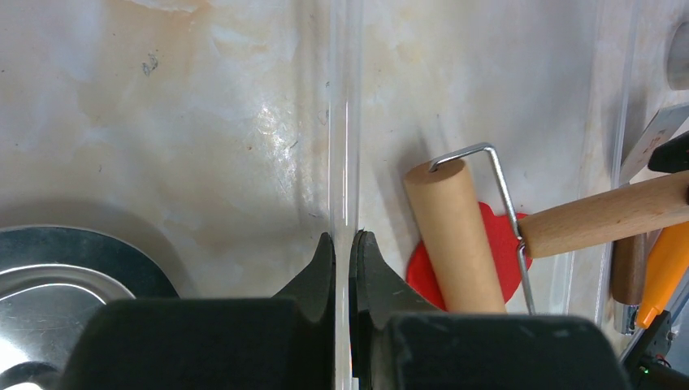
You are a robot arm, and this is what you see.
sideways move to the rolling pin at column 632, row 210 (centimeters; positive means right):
12.8
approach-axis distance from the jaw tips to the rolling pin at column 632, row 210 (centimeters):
1.5
